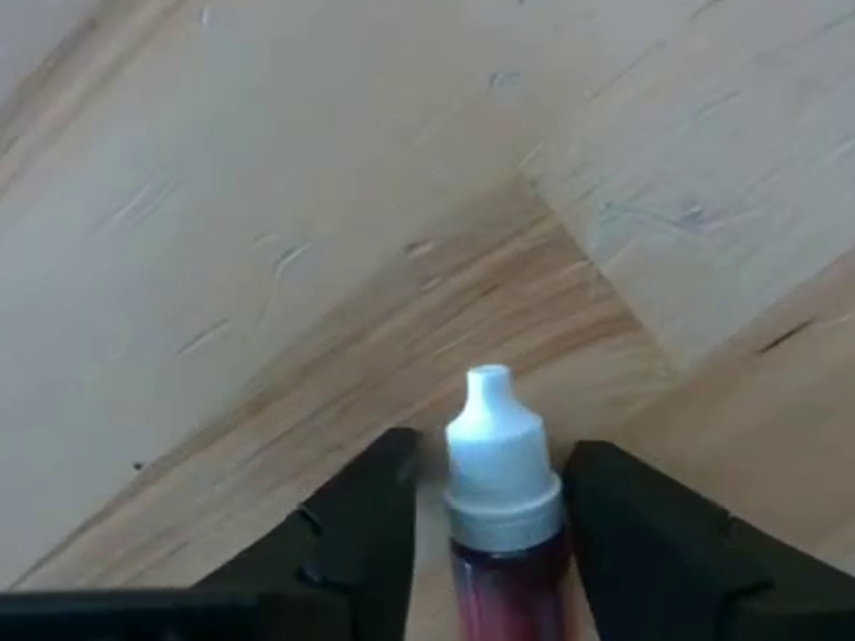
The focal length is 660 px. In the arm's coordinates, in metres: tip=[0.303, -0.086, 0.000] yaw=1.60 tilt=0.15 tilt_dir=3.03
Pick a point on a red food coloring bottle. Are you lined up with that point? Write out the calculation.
Red food coloring bottle: pixel (508, 581)
Going straight down, the gripper lands at: (498, 459)
Error right in the image ≈ 0.000 m
Error up in the image ≈ -0.011 m
Image right, in the arm's axes = (cos(yaw), sin(yaw)) = (cos(1.60), sin(1.60)) = (-0.029, 1.000)
Image up, in the arm's axes = (-sin(yaw), cos(yaw)) = (-1.000, -0.029)
Move = error right × image right + error up × image up = 0.000 × (-0.029, 1.000) + (-0.011) × (-1.000, -0.029) = (0.011, 0.000) m
Goal = tip + move = (0.303, -0.086) + (0.011, 0.000) = (0.314, -0.086) m
Distance to move = √(0.011² + 0.000²) = 0.011 m
Lined up (within 0.02 m)? 0.011 < 0.02, so yes
